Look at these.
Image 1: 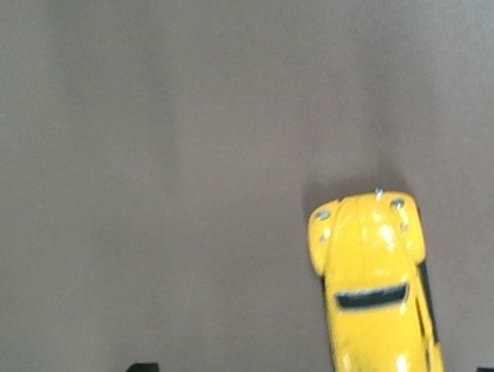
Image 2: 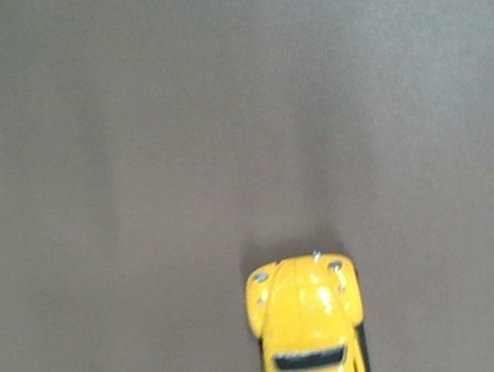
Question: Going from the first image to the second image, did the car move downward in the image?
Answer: Yes

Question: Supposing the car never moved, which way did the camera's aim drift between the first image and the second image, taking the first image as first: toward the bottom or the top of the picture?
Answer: The top

